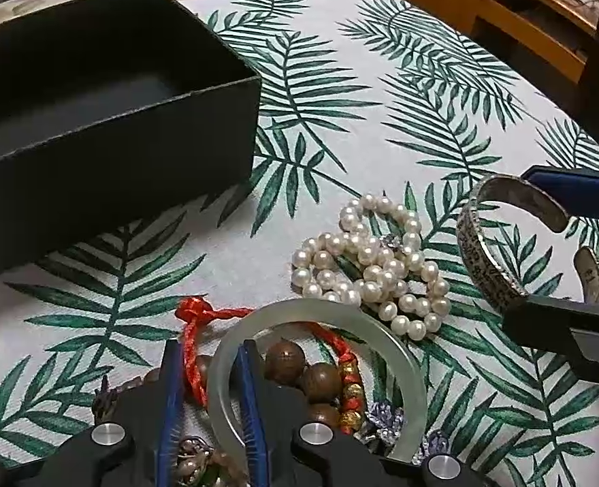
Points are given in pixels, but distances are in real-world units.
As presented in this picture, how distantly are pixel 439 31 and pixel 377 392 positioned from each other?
0.346 m

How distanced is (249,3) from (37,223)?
0.885 feet

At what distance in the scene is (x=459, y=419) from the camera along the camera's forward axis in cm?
14.3

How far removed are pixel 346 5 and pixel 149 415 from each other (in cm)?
37.9

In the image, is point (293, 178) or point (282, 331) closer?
point (282, 331)

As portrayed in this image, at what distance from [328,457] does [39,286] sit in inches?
5.14

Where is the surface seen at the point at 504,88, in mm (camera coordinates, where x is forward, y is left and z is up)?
(308, -179, 127)

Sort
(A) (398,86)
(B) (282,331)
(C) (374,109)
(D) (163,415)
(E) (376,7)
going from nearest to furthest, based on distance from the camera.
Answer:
(D) (163,415) < (B) (282,331) < (C) (374,109) < (A) (398,86) < (E) (376,7)

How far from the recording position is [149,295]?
150 millimetres

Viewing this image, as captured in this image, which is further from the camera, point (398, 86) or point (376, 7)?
point (376, 7)

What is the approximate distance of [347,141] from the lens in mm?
222

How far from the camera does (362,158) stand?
216 millimetres

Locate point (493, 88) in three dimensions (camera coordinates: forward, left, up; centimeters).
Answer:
(30.3, -16.5, 12.4)

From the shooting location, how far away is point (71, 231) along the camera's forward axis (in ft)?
0.484

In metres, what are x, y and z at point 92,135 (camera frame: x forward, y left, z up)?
(0.121, 0.065, 0.036)

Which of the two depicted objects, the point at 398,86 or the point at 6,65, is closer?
the point at 6,65

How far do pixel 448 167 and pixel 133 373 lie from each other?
193 mm

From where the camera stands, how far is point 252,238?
17.4 cm

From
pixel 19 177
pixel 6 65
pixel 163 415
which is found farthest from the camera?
pixel 6 65

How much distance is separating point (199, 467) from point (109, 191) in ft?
0.337

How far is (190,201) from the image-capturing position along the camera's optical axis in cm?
17.9

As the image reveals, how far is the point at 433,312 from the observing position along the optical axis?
0.528 ft

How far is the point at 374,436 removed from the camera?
0.416 feet
